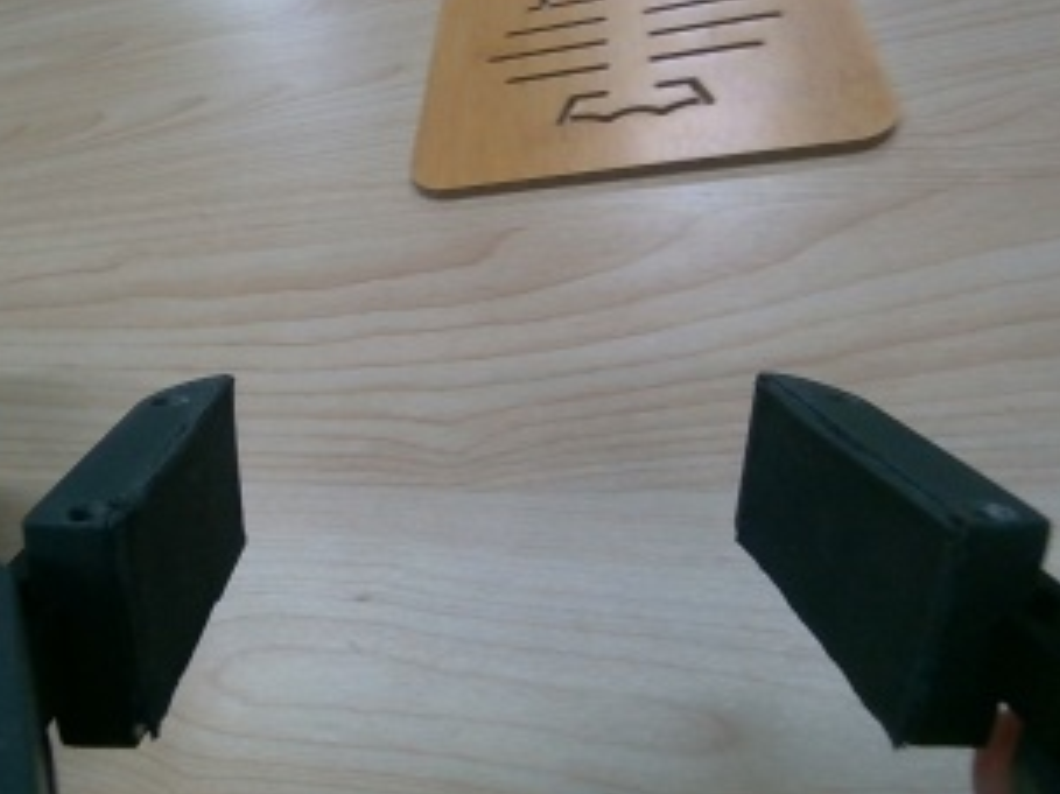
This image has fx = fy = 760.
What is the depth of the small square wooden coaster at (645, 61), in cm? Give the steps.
Physical size ≈ 14.0 cm
Edge pixels: (427, 82), (865, 31)
Size in the image = sqrt((865 - 427)^2 + (82 - 31)^2) = 441 px
Distance from the camera = focal length * physical size / size in the image = 760 * 14.0 / 441 = 24.1 cm
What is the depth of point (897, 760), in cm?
12.4
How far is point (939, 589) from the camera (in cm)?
6.8
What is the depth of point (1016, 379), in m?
0.158
